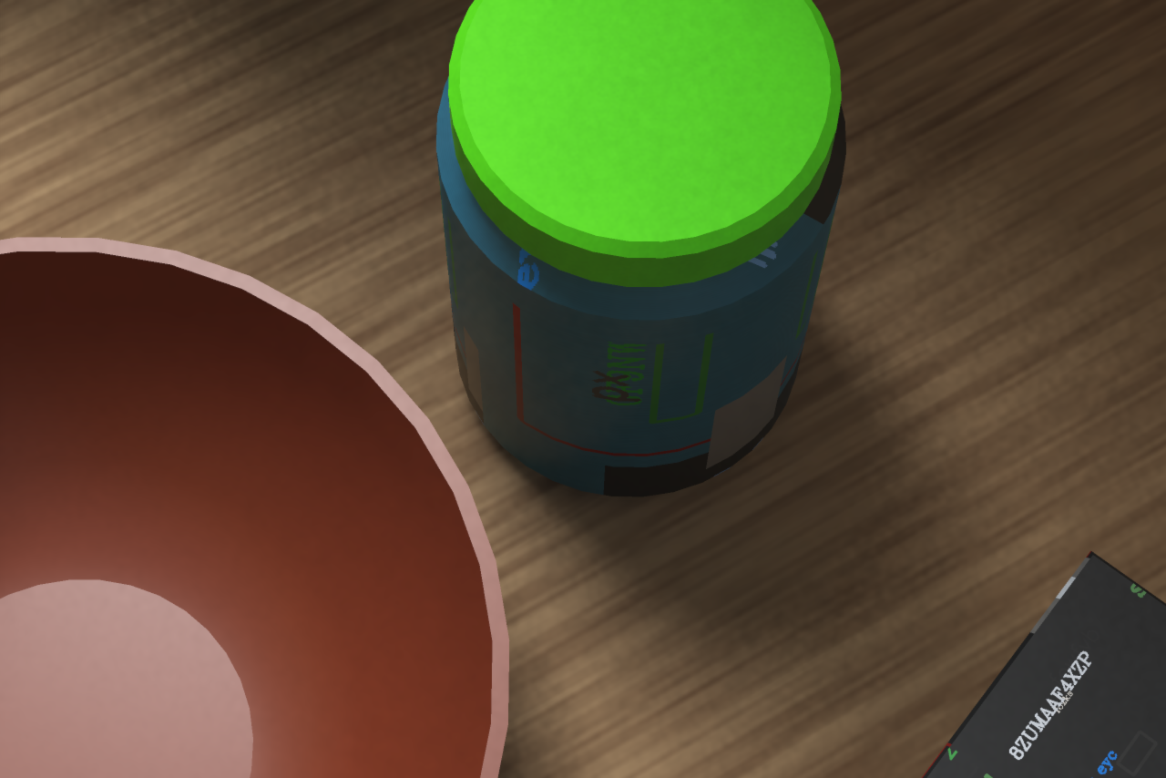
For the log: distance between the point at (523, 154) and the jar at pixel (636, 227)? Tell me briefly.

About 2.3 cm.

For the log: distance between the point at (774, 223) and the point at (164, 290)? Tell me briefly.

About 12.7 cm.

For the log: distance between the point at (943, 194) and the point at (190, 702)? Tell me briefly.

About 19.4 cm.

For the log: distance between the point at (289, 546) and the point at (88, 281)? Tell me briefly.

About 6.5 cm.

